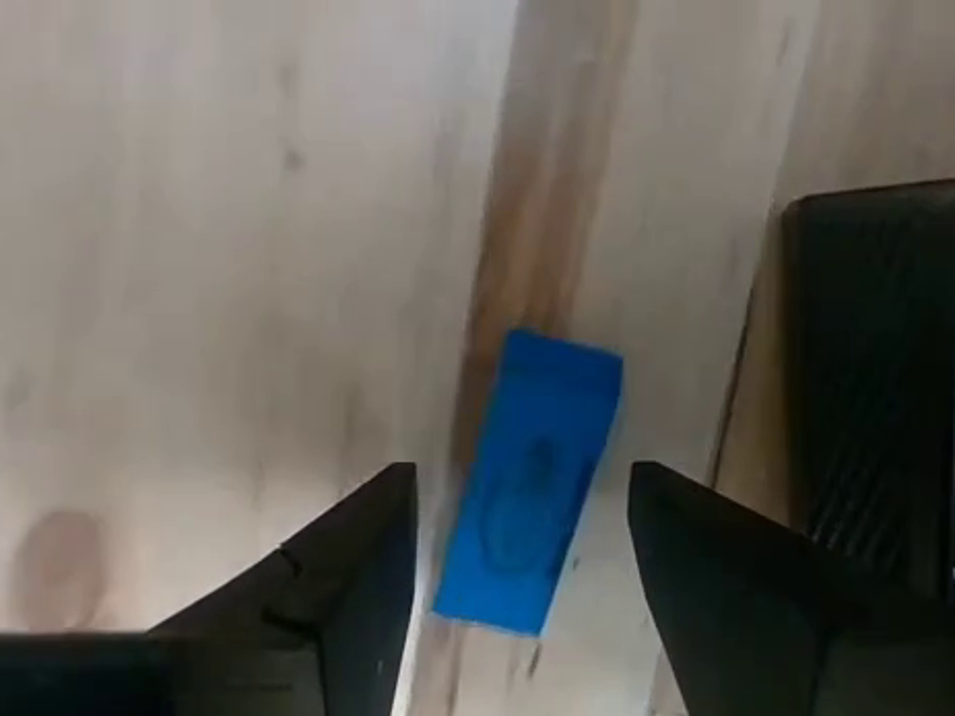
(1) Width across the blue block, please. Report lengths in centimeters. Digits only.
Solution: 1.9
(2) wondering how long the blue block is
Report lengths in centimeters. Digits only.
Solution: 4.9
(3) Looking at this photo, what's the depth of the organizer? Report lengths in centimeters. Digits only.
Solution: 7.2
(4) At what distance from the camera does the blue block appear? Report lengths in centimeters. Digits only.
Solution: 10.5
